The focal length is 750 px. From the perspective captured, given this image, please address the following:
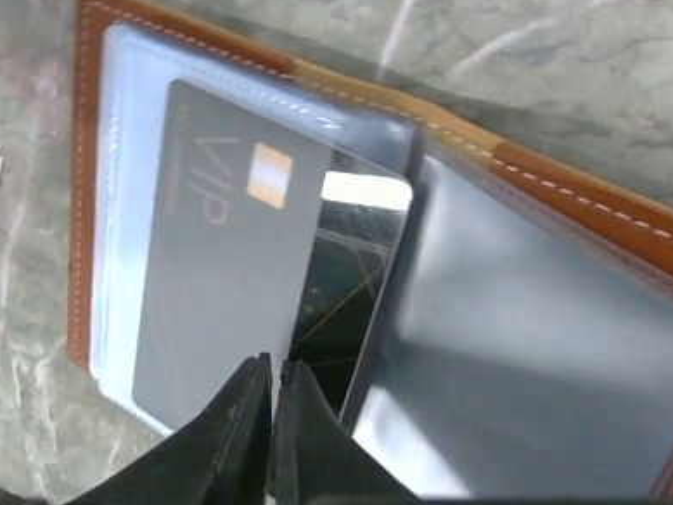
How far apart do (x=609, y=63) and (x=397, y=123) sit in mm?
34

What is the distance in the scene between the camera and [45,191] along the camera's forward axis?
19.7cm

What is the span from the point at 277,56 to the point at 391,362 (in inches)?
2.45

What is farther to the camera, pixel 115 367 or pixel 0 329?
pixel 0 329

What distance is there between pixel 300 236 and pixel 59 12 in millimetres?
84

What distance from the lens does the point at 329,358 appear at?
0.482ft

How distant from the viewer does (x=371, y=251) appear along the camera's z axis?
0.447ft

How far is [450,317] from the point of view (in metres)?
0.14

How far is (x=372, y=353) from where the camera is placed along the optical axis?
145 mm

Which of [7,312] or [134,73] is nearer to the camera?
[134,73]

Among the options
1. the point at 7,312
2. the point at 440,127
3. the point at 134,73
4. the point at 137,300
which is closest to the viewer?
the point at 440,127

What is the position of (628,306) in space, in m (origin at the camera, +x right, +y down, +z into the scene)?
(0.046, 0.009, 0.120)

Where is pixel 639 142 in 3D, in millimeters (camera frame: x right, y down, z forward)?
(47, -17, 119)

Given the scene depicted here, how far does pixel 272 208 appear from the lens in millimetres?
144

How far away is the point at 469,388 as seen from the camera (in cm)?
13.8

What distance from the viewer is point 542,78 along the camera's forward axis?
12.4cm

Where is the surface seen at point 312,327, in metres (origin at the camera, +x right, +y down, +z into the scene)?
(-0.005, 0.015, 0.147)

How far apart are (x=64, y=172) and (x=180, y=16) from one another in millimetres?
60

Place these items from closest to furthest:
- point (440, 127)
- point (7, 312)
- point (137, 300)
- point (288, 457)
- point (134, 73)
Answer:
point (288, 457) → point (440, 127) → point (134, 73) → point (137, 300) → point (7, 312)

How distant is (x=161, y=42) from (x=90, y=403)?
0.12 metres

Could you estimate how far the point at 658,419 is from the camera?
0.400 feet

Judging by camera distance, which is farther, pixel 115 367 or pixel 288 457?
pixel 115 367

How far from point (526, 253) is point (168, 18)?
0.282 feet
